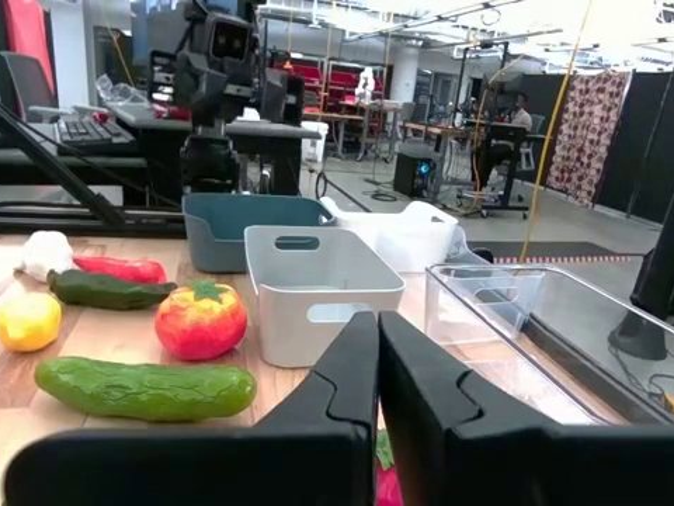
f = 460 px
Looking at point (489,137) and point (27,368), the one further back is point (489,137).
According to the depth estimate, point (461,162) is 488 cm from the camera.
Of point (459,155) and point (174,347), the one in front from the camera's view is point (174,347).
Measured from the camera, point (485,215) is 449 cm away.
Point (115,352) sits 39 cm from the camera.
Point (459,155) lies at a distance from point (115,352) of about 486 cm.
